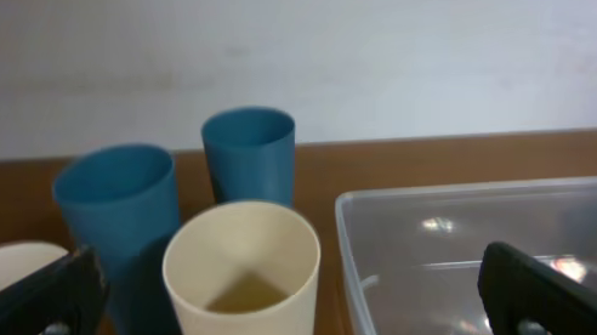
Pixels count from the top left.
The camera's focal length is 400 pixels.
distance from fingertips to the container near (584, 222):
450 mm.
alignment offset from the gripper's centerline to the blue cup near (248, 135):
Left by 51 mm, down by 122 mm.
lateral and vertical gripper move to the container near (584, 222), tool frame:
Right by 308 mm, down by 204 mm.
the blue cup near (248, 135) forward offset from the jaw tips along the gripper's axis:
303 mm.
